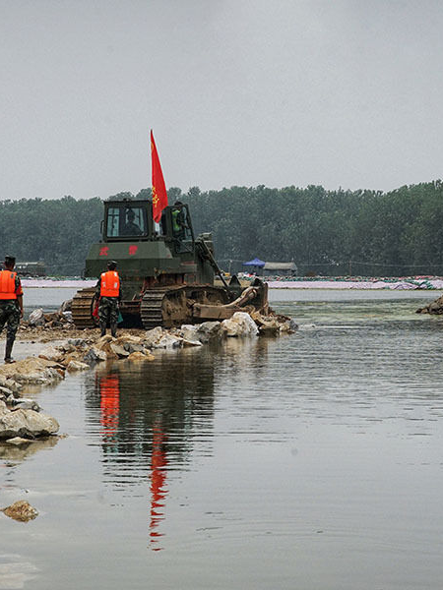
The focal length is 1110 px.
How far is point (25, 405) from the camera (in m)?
12.430
